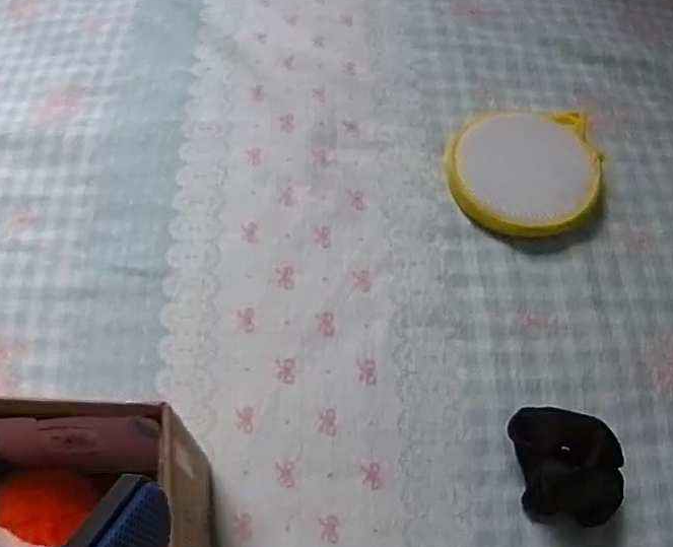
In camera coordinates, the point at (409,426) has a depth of 349 mm.
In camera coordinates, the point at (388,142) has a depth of 447 mm.
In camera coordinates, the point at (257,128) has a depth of 451 mm.
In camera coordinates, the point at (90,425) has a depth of 270 mm.
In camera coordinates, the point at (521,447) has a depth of 320 mm.
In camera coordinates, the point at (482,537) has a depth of 317 mm.
